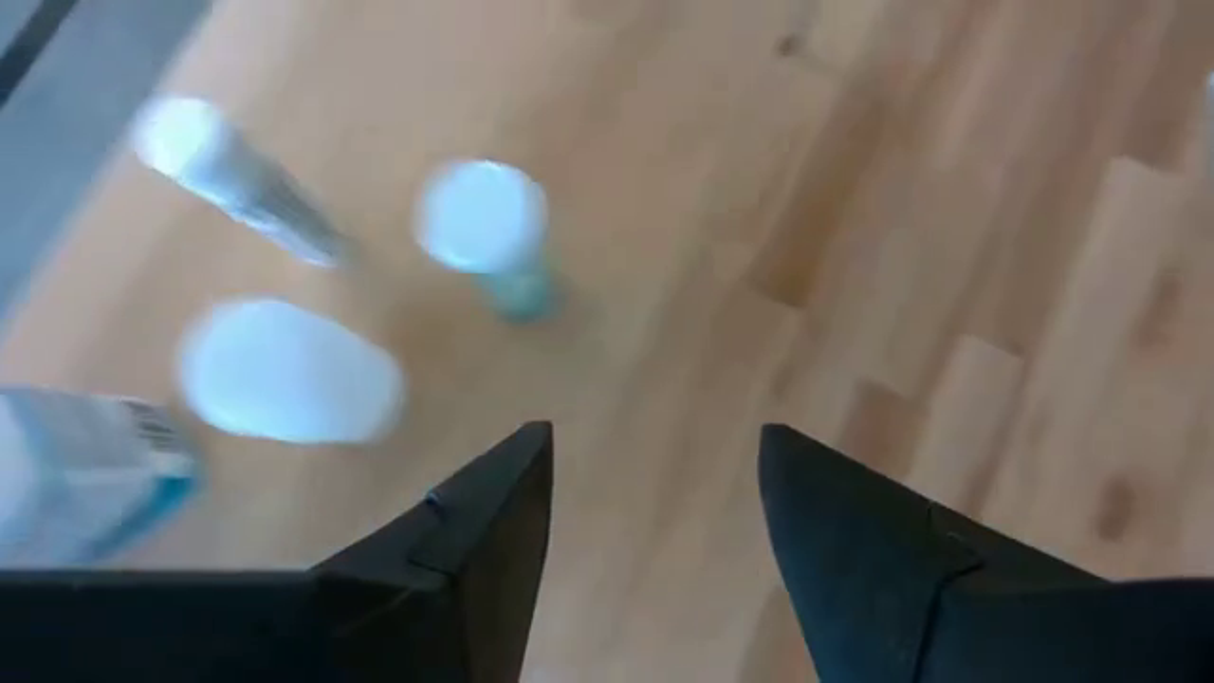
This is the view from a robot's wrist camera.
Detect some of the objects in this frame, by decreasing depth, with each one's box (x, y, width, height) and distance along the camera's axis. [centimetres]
white bottle: [0, 387, 197, 180], 14.9 cm
small bottle with white cap: [415, 159, 141, 162], 14.4 cm
small bottle with white cap: [133, 97, 210, 171], 13.7 cm
white bottle: [178, 298, 228, 146], 13.6 cm

